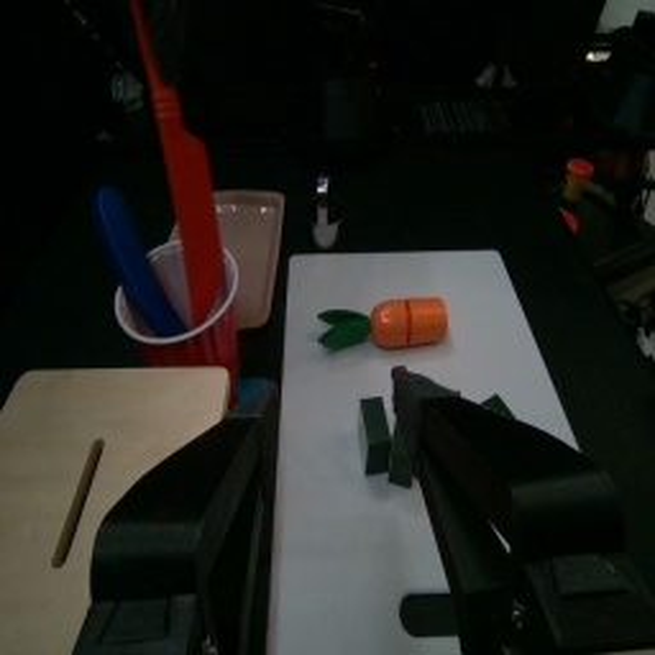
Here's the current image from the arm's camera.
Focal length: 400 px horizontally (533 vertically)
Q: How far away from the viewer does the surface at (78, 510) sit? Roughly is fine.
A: Around 22 cm.
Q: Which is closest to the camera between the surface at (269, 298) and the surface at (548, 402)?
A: It's the surface at (548, 402).
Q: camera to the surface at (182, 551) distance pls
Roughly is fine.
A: About 7 cm from the camera.
